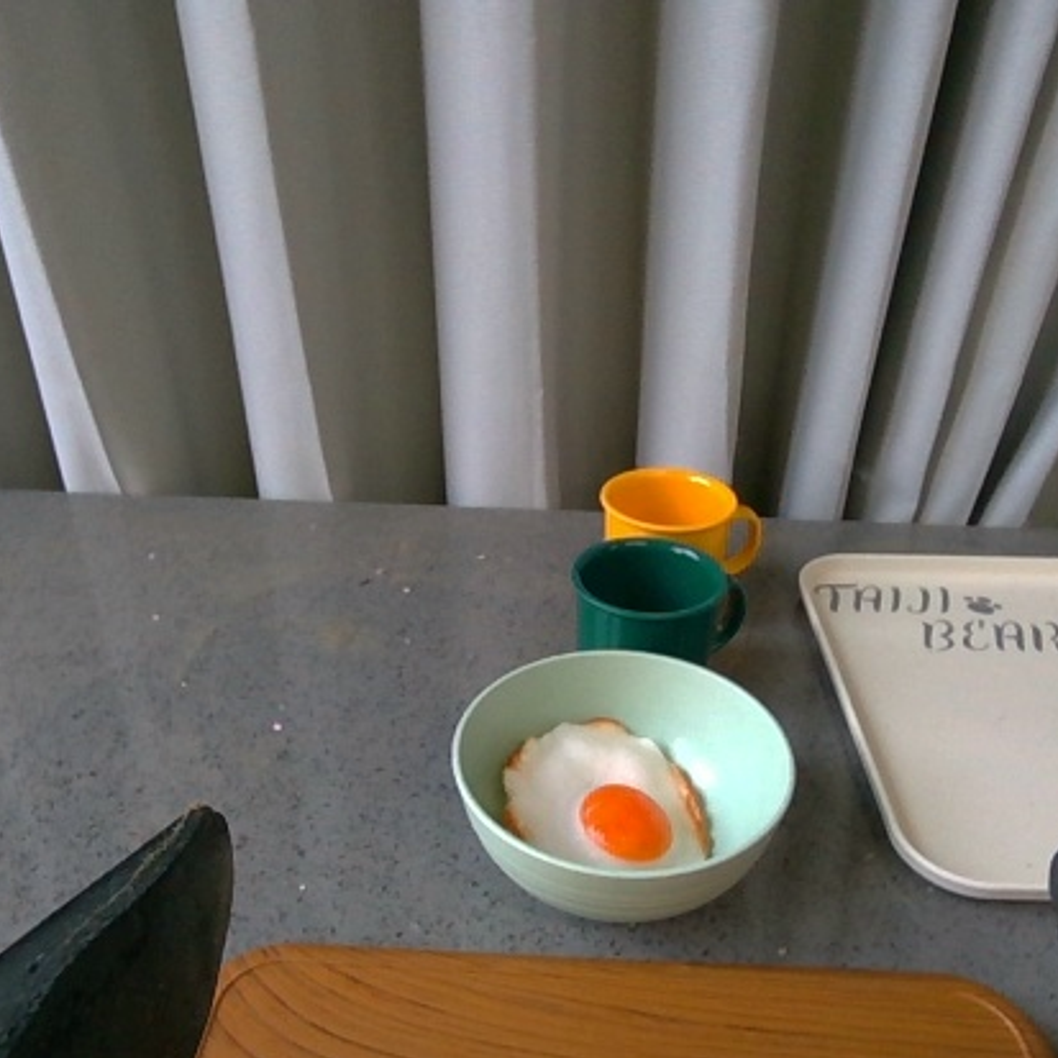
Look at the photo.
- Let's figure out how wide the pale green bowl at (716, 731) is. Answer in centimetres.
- It's about 12.5 centimetres across.
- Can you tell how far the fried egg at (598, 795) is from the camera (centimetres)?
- About 41.2 centimetres.
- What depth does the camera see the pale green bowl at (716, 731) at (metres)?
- Maybe 0.434 metres.
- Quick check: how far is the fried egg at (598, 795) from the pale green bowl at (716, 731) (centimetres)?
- About 6.1 centimetres apart.
